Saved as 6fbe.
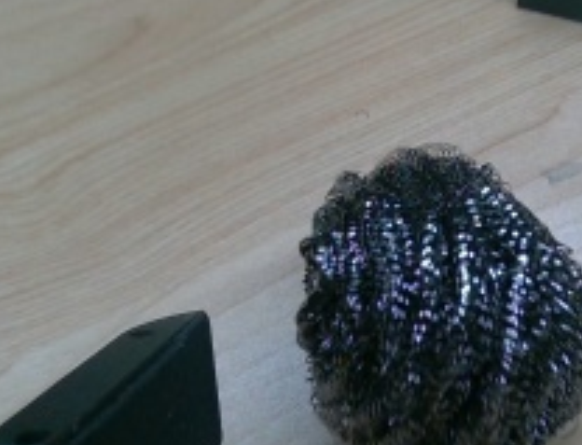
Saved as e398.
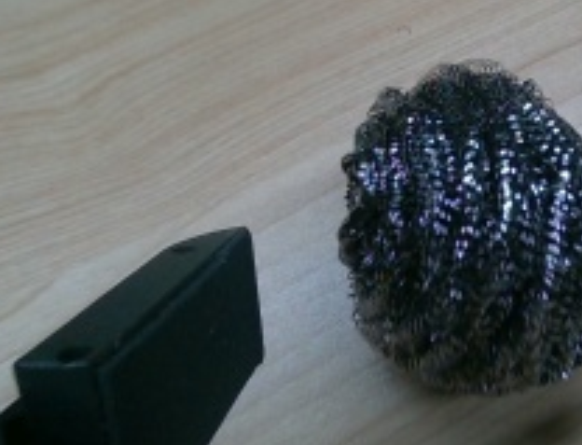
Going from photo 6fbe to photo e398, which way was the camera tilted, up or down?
down
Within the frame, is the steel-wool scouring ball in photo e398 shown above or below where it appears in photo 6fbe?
above
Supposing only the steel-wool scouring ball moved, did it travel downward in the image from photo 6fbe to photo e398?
no
